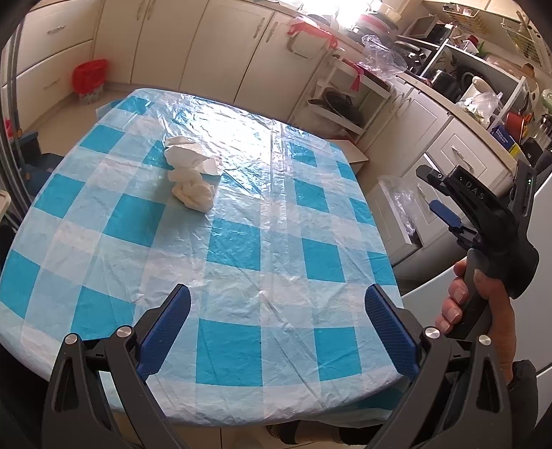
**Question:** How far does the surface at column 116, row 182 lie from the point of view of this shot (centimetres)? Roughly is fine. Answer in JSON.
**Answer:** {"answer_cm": 20}

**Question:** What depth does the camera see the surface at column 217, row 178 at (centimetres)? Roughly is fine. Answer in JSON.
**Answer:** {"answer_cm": 27}

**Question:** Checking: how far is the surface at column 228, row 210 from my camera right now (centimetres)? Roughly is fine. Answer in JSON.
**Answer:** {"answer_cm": 25}

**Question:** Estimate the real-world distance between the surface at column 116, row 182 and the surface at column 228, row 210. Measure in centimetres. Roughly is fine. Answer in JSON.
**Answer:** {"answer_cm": 14}

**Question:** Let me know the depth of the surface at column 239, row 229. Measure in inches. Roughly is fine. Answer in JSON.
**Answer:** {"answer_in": 9}

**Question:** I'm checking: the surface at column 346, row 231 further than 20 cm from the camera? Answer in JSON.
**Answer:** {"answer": true}

